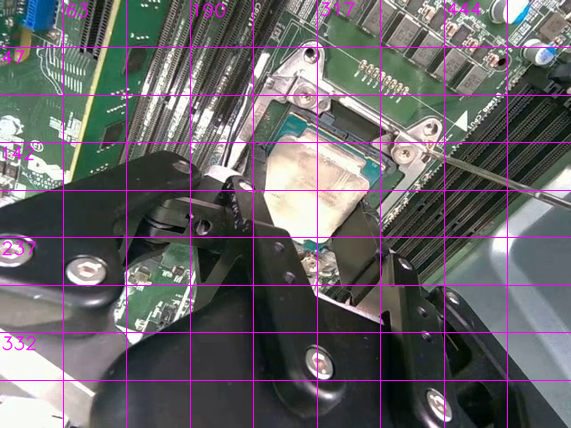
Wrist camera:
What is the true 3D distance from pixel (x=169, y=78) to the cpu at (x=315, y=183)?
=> 6.8 cm
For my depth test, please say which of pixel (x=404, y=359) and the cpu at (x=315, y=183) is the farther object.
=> the cpu at (x=315, y=183)
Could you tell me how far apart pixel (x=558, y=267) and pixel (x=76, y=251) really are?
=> 16.8 cm
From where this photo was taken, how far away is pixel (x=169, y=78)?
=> 13.0 cm
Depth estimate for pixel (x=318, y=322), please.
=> 7.1 cm
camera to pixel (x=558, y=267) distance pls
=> 14.1 cm
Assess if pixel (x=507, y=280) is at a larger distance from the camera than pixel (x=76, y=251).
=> yes
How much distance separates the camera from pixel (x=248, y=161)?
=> 13.4 cm
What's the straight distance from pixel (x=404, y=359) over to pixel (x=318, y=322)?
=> 2.1 cm
